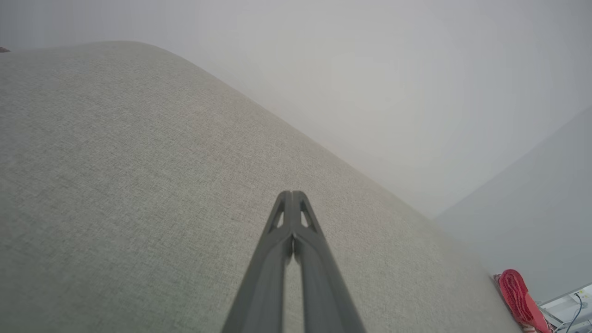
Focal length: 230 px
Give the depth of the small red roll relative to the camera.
44 cm

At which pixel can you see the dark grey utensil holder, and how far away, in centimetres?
I can't find the dark grey utensil holder in this picture.

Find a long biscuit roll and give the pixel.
I can't tell, because I don't see any long biscuit roll.

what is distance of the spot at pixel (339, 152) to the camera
72 cm

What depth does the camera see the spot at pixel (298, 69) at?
60 cm

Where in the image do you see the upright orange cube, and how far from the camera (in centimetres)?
No upright orange cube in view, so I can't say.

